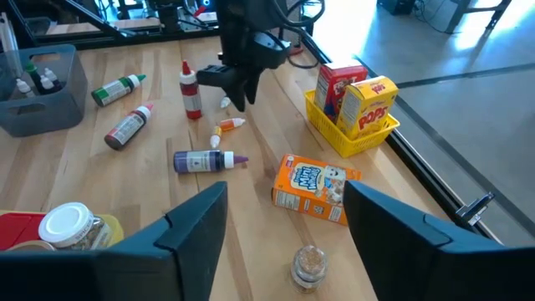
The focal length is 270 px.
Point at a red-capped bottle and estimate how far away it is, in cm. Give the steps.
Location: (188, 79)
Opposite edges: (184, 60), (195, 118)
Apparent span = √((195 - 184)² + (118 - 60)²) = 59 px
Physical span ≈ 11.5 cm
Distance = focal length × physical span / apparent span = 270 × 11.5 / 59 = 52.6 cm
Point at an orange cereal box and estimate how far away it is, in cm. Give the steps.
Location: (307, 192)
Opposite edges: (308, 214), (322, 162)
Apparent span = √((322 - 308)² + (214 - 162)²) = 54 px
Physical span ≈ 8.1 cm
Distance = focal length × physical span / apparent span = 270 × 8.1 / 54 = 40.5 cm
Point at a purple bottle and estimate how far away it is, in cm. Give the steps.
Location: (194, 161)
Opposite edges: (174, 162), (247, 158)
Apparent span = √((247 - 174)² + (162 - 158)²) = 73 px
Physical span ≈ 11.8 cm
Distance = focal length × physical span / apparent span = 270 × 11.8 / 73 = 43.6 cm
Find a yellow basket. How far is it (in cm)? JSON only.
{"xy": [348, 147], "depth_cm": 46.2}
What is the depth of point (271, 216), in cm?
40.6
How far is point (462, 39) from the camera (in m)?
2.776
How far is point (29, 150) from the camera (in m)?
0.481
